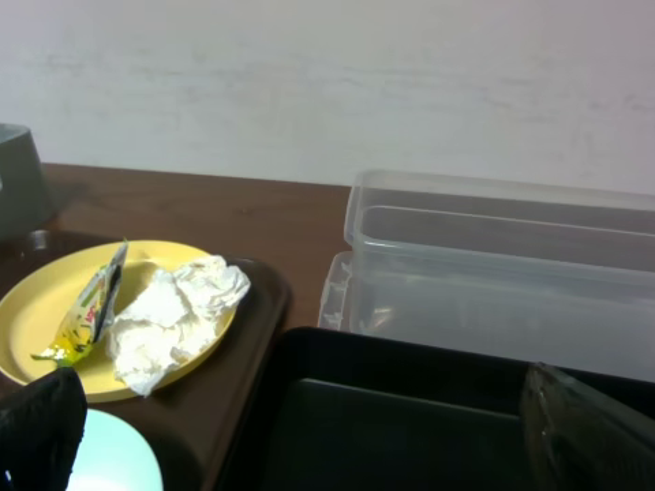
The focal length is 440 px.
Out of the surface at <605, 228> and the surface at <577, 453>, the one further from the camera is the surface at <605, 228>.
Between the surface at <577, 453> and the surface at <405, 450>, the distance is 211 millimeters.
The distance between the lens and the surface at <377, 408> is 299 millimeters.
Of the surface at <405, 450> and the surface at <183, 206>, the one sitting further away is the surface at <183, 206>.
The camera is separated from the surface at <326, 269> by 442 millimeters.
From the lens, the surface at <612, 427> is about 73 millimeters away.
